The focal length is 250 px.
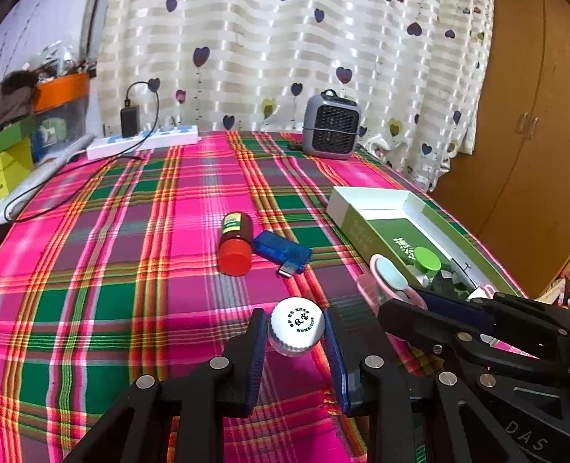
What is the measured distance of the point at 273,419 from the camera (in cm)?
11.6

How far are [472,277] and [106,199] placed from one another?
1.627 feet

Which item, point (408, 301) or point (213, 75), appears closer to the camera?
point (408, 301)

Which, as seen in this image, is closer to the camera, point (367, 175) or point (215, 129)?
point (367, 175)

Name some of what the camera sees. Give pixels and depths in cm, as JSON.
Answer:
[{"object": "white bottle", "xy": [297, 325], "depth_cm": 10.9}]

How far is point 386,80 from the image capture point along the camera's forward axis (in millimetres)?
721

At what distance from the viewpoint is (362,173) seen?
46.5 cm

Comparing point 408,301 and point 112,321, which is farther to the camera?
point 112,321

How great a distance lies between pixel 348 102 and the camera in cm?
43.8

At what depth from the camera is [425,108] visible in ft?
2.625

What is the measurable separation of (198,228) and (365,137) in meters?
0.831

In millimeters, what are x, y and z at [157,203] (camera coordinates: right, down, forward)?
(-159, -37, 278)

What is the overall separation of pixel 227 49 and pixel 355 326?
722 mm

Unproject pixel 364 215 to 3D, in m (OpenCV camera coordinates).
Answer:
(0.106, -0.023, 0.316)

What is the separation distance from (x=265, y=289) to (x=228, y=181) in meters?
0.200

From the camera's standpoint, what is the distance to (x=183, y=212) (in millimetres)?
272

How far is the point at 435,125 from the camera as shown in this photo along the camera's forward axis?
0.815 metres

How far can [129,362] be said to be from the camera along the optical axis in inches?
4.92
